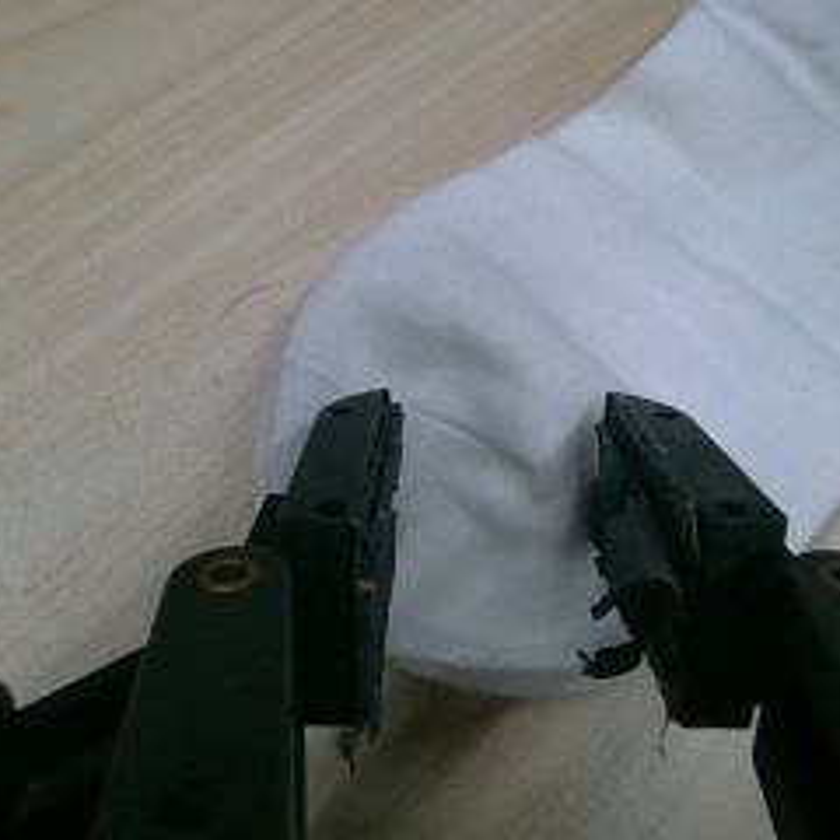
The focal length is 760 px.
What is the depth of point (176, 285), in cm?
12.8
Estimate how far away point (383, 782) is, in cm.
10.2
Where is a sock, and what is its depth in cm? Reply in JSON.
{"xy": [726, 253], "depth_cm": 13.9}
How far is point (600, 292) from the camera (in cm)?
12.6
